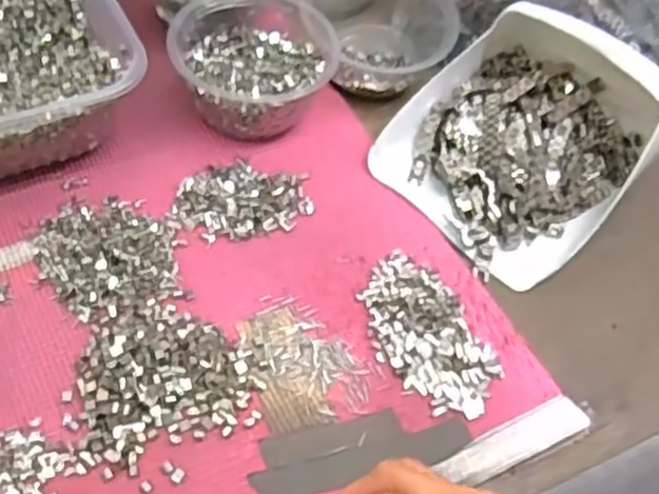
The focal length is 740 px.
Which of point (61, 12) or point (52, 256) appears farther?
point (61, 12)

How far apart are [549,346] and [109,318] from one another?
0.28 meters

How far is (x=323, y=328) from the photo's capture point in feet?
1.47

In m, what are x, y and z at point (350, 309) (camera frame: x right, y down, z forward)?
(0.012, 0.038, 0.460)

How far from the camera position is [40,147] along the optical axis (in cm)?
45.5

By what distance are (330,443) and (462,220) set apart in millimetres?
188

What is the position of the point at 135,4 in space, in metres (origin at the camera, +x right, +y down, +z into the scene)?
(-0.158, -0.198, 0.584)

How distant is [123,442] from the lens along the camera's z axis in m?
0.39

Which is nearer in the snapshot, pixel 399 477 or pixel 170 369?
pixel 399 477

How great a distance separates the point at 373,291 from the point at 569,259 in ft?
0.45

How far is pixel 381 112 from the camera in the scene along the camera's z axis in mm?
590

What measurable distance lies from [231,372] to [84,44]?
10.08 inches

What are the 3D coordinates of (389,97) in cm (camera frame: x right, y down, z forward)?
(4.6, -11.6, 57.3)

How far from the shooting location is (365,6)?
65.1 cm

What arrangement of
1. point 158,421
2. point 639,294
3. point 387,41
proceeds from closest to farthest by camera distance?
point 158,421
point 639,294
point 387,41

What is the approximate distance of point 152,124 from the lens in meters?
0.52

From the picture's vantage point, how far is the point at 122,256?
44.8 centimetres

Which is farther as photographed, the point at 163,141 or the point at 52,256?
the point at 163,141

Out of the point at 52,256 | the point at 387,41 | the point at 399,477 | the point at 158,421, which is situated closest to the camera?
the point at 399,477

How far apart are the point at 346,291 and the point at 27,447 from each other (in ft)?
0.68

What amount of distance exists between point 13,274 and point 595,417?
1.168ft

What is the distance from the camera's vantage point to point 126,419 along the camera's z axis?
392 millimetres

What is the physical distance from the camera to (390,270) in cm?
47.9
